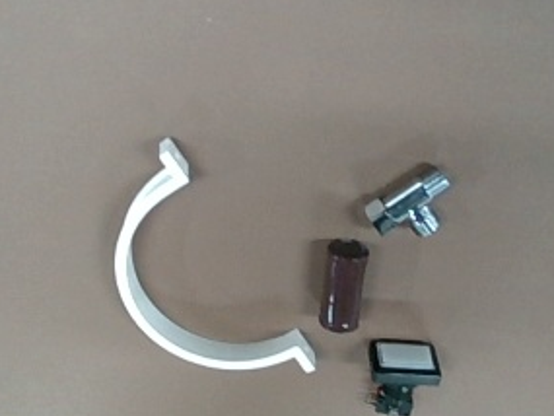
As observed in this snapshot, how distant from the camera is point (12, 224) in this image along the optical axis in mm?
525

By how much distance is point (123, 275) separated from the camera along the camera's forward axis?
1.710ft

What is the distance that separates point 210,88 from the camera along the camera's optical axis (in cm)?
48.8

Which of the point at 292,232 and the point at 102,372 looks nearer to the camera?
the point at 292,232

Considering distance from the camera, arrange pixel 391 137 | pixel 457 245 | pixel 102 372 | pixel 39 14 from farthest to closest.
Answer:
1. pixel 102 372
2. pixel 457 245
3. pixel 391 137
4. pixel 39 14

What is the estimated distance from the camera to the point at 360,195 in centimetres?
52.1

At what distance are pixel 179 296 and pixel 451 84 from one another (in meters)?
0.244

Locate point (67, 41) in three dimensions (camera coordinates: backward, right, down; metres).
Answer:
(-0.473, -0.132, -0.104)

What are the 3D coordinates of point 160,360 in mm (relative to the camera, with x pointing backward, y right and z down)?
(-575, -88, 115)

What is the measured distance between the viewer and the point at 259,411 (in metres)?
0.596

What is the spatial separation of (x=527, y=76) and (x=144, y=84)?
0.250 metres

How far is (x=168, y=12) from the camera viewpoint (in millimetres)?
467

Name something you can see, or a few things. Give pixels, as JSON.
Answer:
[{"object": "half-ring", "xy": [148, 313]}]

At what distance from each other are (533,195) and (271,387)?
0.245m

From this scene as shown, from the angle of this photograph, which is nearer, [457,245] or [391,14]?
[391,14]

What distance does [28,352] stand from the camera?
56.9 cm

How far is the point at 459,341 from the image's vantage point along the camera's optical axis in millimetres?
574

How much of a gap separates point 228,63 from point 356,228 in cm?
14.7
